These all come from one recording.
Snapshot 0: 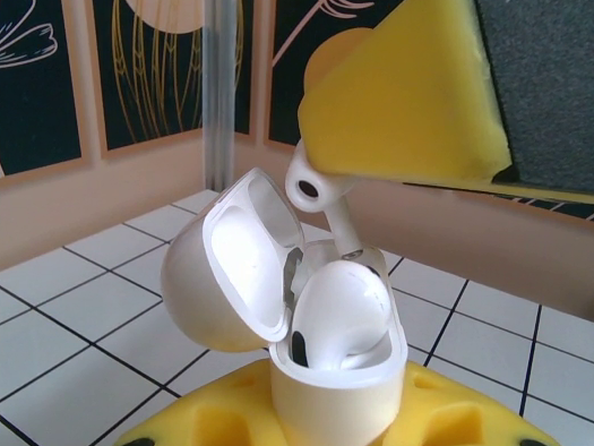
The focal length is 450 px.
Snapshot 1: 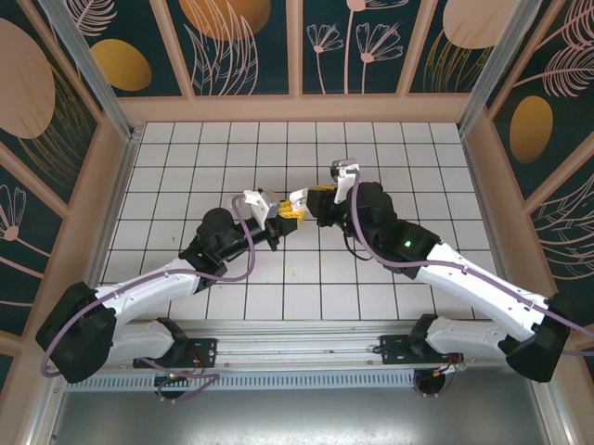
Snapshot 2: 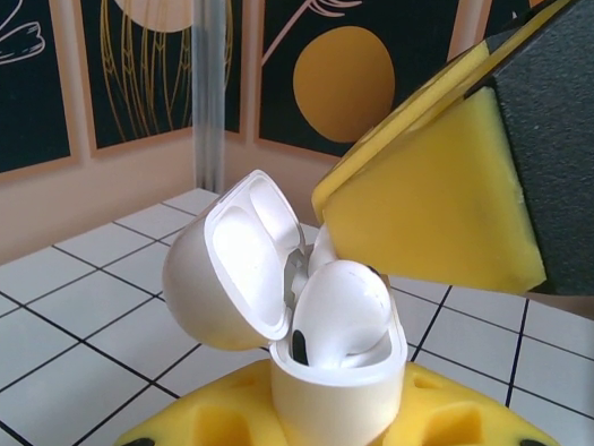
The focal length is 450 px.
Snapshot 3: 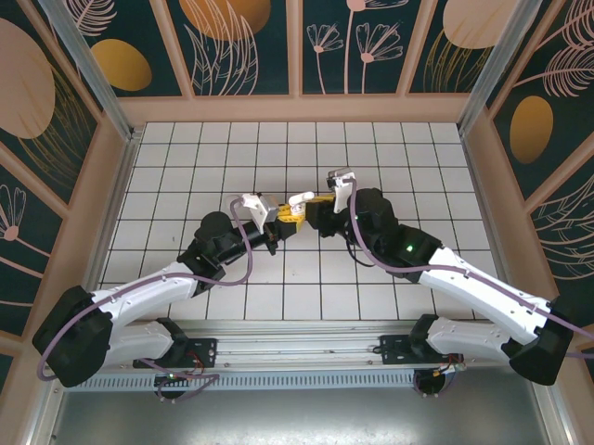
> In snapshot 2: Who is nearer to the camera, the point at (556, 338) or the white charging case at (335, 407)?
The nearer one is the white charging case at (335, 407).
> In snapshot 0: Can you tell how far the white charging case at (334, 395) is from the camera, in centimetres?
Around 6.0 centimeters.
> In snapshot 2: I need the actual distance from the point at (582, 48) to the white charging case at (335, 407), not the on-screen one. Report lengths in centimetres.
Around 6.3 centimeters, point to point.
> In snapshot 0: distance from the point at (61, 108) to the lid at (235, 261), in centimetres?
My estimate is 62.4 centimeters.
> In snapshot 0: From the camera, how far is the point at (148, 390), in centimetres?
Its depth is about 41.6 centimeters.
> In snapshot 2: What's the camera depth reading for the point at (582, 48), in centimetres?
6.3 centimeters, roughly.
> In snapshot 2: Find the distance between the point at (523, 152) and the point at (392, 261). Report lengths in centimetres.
The distance is about 3.0 centimeters.
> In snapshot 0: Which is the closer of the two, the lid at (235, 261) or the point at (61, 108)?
The lid at (235, 261) is in front.
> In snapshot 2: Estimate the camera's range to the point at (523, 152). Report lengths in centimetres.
Looks like 6.6 centimeters.
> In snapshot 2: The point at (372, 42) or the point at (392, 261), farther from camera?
Looks like the point at (372, 42).
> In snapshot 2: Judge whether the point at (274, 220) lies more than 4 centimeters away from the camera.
Yep.
